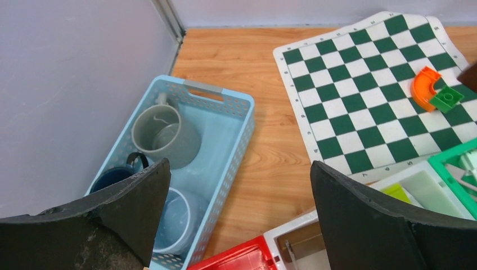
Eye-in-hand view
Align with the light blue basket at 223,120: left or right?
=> Left.
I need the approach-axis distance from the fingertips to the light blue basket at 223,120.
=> 0.255m ahead.
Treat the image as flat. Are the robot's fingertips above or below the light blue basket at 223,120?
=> In the image, the robot's fingertips are below the light blue basket at 223,120.
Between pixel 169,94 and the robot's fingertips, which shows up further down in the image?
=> The robot's fingertips are further down in the image.
